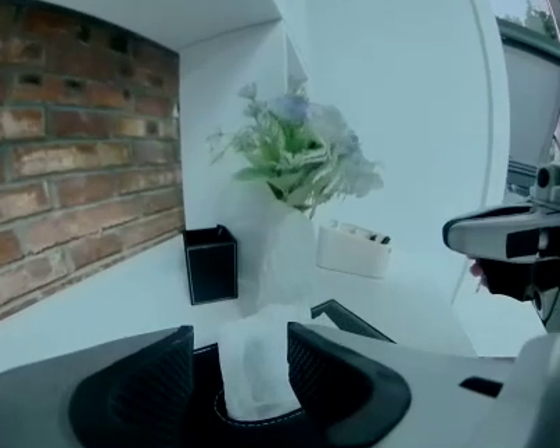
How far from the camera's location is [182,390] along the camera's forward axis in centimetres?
7.2

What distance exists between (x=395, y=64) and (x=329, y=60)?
231 millimetres

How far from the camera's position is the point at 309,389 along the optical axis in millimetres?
75

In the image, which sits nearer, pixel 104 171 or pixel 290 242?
pixel 290 242

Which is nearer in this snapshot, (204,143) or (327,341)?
(327,341)

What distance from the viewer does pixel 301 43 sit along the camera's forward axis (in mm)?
499

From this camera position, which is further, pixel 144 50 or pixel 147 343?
pixel 144 50

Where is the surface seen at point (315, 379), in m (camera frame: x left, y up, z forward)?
(-0.016, -0.060, 0.072)

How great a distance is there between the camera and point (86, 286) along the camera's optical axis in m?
0.26

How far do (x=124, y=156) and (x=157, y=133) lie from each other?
0.11 meters

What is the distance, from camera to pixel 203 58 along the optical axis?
0.32 metres

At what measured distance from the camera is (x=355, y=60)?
0.63 metres

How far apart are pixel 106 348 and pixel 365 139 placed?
32.41 inches

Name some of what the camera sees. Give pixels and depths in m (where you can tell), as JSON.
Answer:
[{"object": "upright tissue", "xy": [254, 373]}, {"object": "small black holder", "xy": [210, 264], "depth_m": 0.332}]

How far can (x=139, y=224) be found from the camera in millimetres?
393

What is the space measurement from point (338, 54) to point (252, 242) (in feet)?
2.38

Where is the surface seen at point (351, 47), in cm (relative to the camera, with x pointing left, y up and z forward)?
(-27.9, 60.8, 61.4)

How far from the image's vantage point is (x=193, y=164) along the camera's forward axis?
1.274ft
